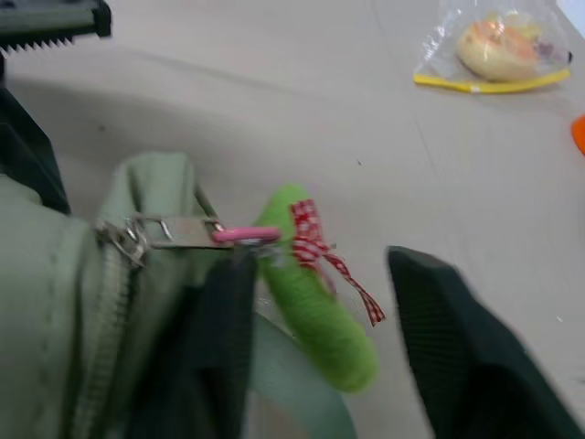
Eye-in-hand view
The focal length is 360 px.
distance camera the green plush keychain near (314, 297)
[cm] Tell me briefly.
The green plush keychain near (314, 297) appears at a camera distance of 12.0 centimetres.

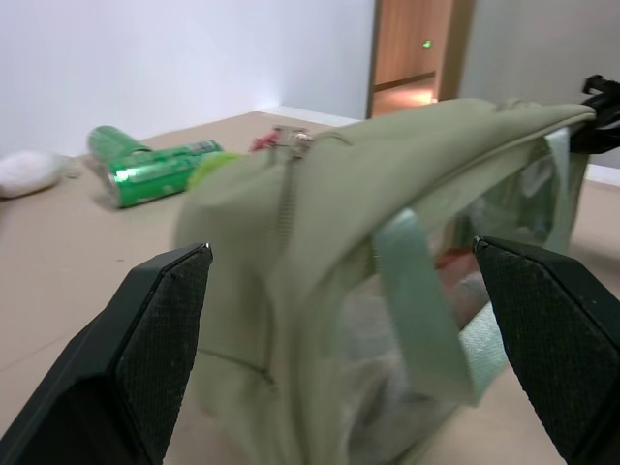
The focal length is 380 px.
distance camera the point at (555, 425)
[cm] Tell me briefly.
The point at (555, 425) appears at a camera distance of 7.0 centimetres.

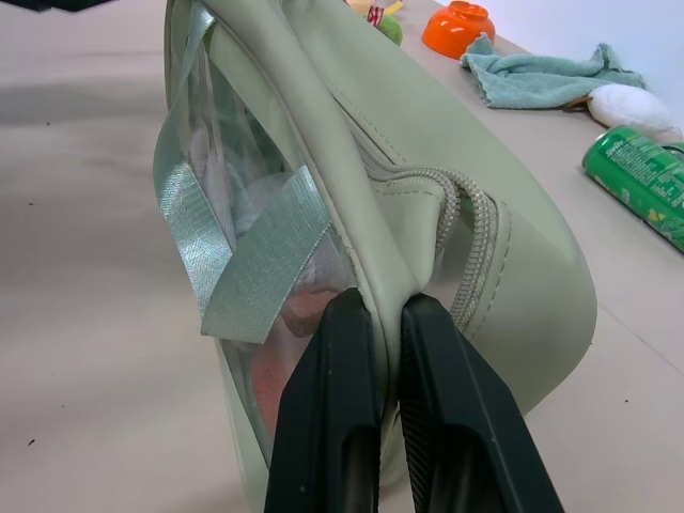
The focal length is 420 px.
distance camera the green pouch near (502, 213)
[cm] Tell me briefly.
The green pouch near (502, 213) appears at a camera distance of 9.7 centimetres.

